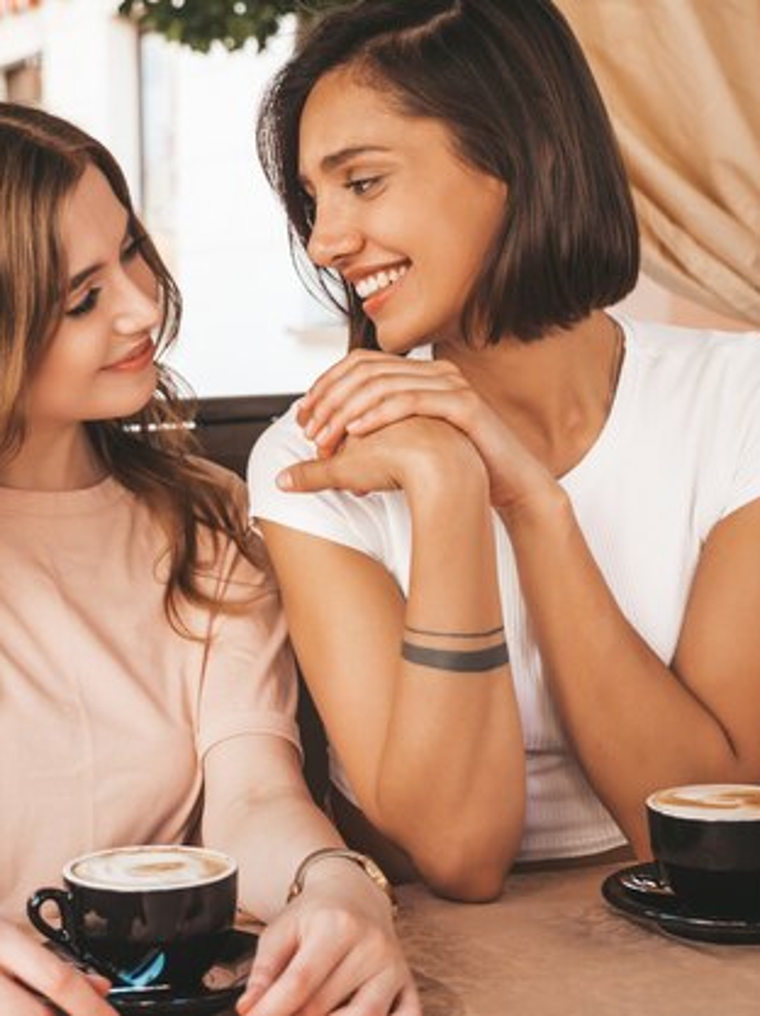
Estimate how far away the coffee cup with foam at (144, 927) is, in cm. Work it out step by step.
Endpoints: (26, 913), (237, 913)
Real span ≈ 13.2 cm
Span in pixels = 237 - 26 = 211 px
Focal length ≈ 1770 px
Depth = focal length · real span / span in pixels = 1770 · 13.2 / 211 = 110.7 cm
